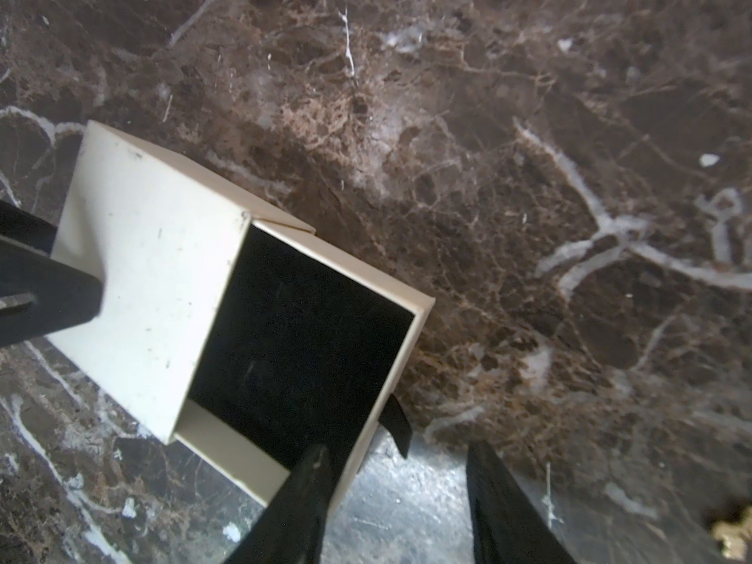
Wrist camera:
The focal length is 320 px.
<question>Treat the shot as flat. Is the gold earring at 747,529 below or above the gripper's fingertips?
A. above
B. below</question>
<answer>B</answer>
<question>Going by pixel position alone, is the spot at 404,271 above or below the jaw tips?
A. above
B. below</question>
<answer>A</answer>
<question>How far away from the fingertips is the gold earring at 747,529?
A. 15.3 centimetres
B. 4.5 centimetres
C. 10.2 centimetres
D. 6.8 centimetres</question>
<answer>C</answer>
